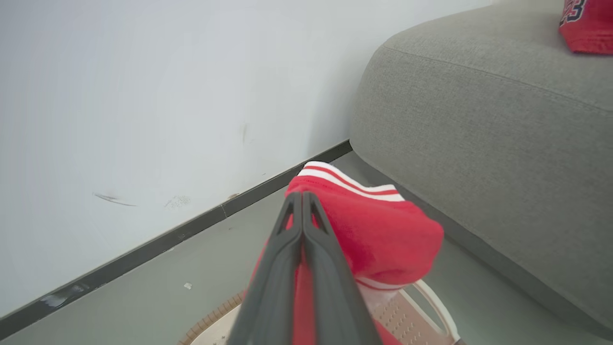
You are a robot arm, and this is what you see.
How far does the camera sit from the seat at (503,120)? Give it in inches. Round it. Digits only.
11

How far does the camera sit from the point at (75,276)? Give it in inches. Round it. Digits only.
16

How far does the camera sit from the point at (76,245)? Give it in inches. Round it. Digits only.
15

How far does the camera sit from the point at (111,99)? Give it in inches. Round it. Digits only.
12

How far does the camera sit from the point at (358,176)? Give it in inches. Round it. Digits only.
24

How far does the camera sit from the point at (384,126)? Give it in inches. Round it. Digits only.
16

